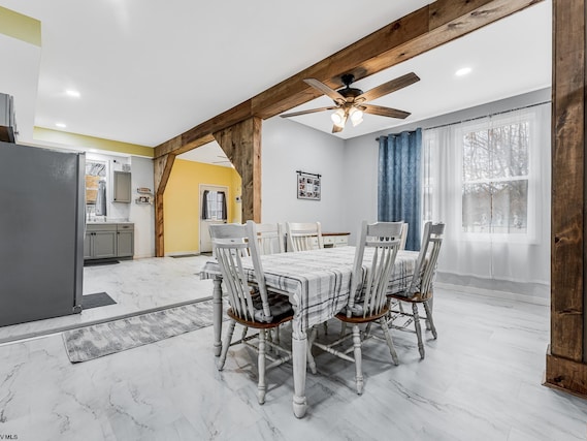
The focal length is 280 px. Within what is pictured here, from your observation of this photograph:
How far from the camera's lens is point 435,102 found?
3957mm

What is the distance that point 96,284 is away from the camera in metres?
4.06

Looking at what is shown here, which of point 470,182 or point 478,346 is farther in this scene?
point 470,182

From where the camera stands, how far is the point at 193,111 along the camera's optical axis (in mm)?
4293

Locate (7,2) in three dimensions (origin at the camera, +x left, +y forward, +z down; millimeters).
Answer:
(2233, 2104, -1699)

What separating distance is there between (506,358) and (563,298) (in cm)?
69

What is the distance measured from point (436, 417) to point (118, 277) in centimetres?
477

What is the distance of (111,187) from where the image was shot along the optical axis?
637cm

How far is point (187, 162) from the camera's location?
7364 millimetres

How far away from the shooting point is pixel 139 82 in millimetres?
3374

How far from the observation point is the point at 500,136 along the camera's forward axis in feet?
12.7

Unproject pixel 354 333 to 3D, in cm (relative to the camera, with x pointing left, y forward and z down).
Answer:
(-36, 172, 68)

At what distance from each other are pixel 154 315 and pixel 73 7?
2793mm

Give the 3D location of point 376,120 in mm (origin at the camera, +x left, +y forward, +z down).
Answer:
(-1311, 4611, -1606)

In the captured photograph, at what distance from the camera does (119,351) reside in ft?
6.99

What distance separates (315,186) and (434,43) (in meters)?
2.93

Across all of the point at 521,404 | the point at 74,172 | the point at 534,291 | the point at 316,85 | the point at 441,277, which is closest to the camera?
the point at 521,404

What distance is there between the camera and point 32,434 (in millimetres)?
1302

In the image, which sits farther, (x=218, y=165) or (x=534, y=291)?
(x=218, y=165)

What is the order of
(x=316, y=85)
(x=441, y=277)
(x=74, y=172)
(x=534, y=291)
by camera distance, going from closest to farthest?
(x=316, y=85) → (x=74, y=172) → (x=534, y=291) → (x=441, y=277)

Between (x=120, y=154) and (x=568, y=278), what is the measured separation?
737 cm

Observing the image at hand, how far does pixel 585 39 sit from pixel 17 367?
13.5 feet

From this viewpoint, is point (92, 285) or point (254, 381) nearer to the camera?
point (254, 381)
